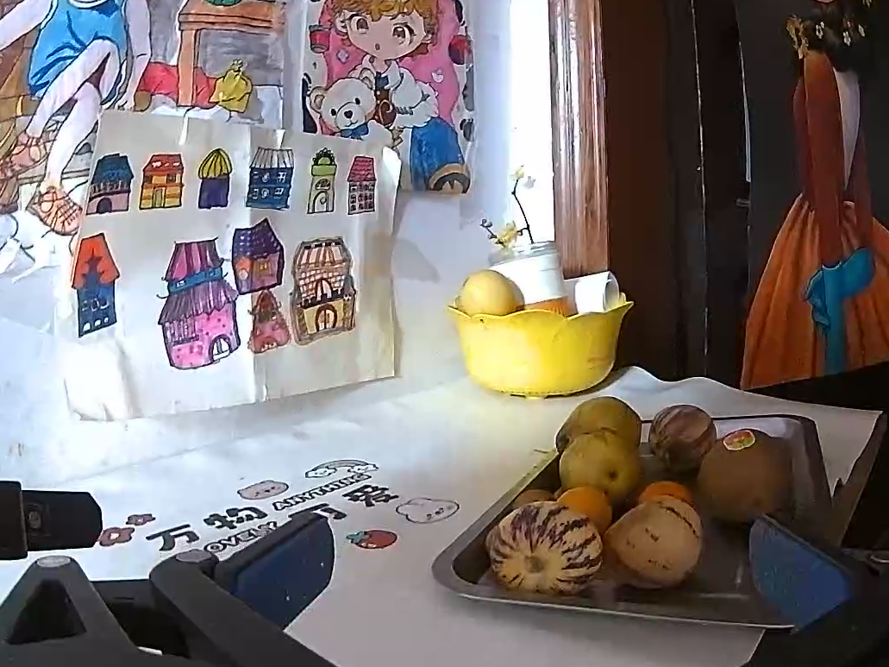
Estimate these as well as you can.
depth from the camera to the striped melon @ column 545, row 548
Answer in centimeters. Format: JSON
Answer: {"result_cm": 28.4}
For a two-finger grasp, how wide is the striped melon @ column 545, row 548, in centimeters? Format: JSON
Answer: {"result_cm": 5.4}
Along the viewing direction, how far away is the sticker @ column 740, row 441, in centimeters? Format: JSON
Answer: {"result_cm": 36.3}
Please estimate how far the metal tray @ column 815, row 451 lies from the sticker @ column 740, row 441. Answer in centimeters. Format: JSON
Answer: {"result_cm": 9.6}
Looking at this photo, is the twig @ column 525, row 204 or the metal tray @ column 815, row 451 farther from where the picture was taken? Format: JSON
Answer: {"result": "twig"}
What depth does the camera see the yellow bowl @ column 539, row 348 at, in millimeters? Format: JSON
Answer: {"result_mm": 659}
